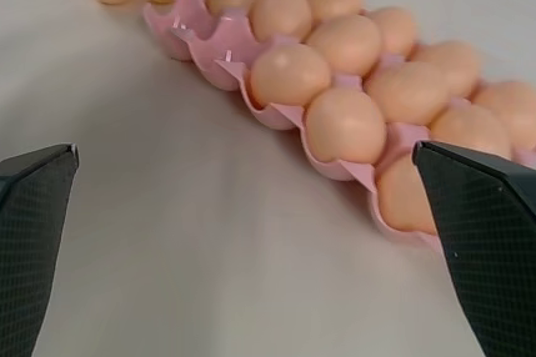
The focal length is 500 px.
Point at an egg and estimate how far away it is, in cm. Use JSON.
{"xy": [346, 129], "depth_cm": 24.3}
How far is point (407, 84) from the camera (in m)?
0.271
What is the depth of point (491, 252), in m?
0.075
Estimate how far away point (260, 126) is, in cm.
29.5
